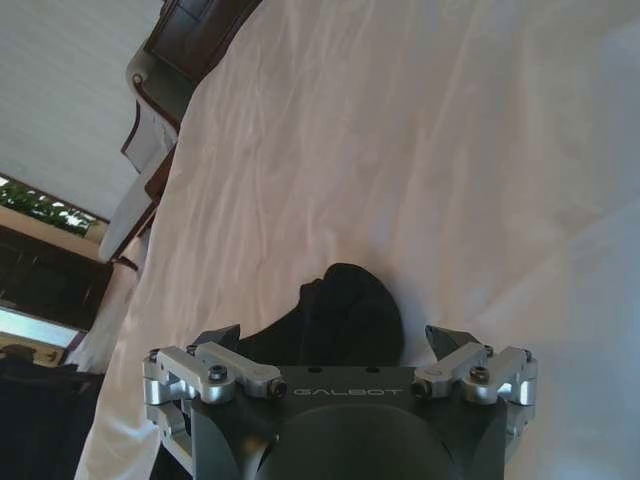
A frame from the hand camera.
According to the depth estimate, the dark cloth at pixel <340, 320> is 33 centimeters from the camera.
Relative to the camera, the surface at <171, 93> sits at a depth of 295 centimeters.
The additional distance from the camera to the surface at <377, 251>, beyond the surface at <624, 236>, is 13 centimeters.
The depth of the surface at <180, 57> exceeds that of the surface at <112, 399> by 215 centimeters.
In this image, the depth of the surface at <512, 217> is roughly 25 centimeters.
